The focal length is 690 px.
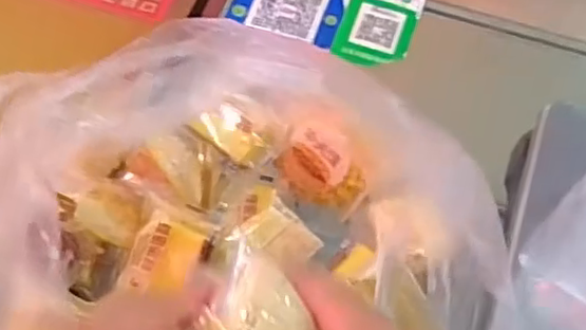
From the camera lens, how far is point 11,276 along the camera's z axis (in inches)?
19.10

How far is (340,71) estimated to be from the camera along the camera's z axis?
1.859 feet

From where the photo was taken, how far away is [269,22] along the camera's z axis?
75.5 cm

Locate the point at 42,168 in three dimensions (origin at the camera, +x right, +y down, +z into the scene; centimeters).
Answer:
(-18.1, 0.4, 49.9)

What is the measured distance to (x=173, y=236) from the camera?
52.9 cm

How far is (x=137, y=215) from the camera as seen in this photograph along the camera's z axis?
549 mm

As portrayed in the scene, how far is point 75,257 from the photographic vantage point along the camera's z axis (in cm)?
53.5

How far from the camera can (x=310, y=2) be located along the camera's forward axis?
0.774 meters

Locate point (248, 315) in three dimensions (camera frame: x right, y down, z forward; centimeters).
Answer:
(-2.3, 7.8, 35.0)

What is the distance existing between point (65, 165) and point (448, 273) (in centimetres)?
29.1

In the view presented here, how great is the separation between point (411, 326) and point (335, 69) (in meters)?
0.216

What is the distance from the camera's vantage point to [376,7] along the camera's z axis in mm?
773

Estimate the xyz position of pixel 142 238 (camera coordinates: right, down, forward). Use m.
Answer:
(-0.117, 0.058, 0.528)

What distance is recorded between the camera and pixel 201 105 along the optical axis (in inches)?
23.51
